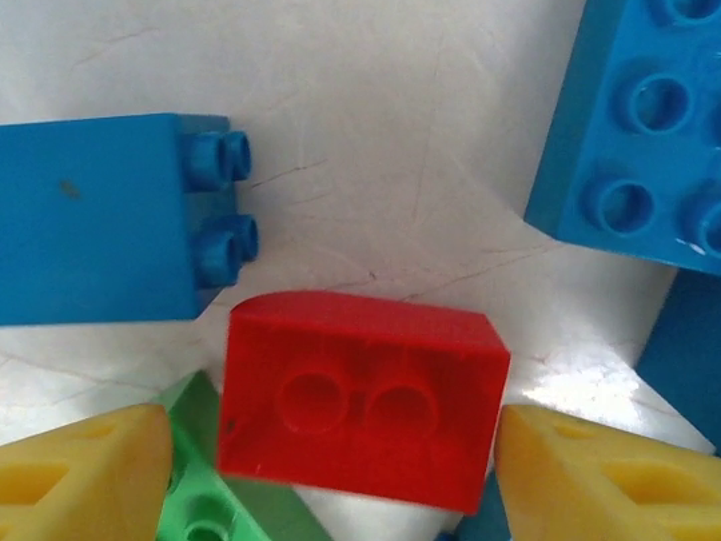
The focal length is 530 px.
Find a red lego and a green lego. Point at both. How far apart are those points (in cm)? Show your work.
Red lego: pixel (355, 394), depth: about 8.7 cm
Green lego: pixel (212, 514), depth: about 10.0 cm
Difference in the image plane: about 3.8 cm
Depth difference = 10.0 - 8.7 = 1.3 cm
Straight-line distance = sqrt(difference in the image plane^2 + depth difference^2) = sqrt(3.8^2 + 1.3^2) = 4.0 cm
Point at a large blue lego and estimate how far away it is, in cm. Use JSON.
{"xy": [702, 359], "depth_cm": 9.2}
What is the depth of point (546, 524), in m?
0.073
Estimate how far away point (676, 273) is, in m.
0.105
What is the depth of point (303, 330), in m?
0.087
